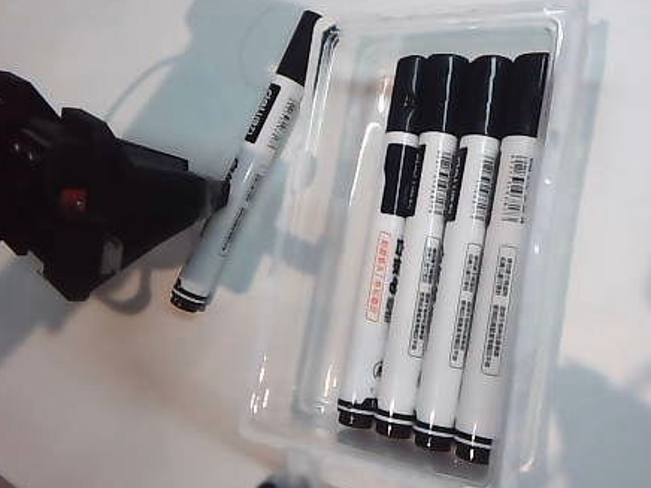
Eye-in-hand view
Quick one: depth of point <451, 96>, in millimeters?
Around 253mm.
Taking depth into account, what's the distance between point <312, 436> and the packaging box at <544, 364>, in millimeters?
Around 95mm.
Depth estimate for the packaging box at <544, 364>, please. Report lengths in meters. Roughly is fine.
Maybe 0.24m.
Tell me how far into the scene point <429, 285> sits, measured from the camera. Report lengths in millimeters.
I'd estimate 246mm.
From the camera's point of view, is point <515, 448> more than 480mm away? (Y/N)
N.
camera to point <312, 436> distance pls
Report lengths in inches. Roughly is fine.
Around 11in.
